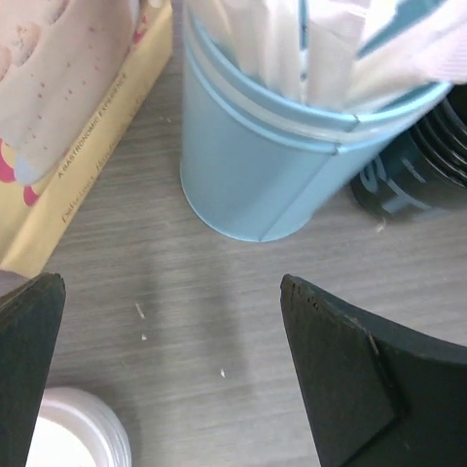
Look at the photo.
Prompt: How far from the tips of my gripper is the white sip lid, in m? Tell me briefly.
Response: Right now, the white sip lid is 0.105 m from the gripper tips.

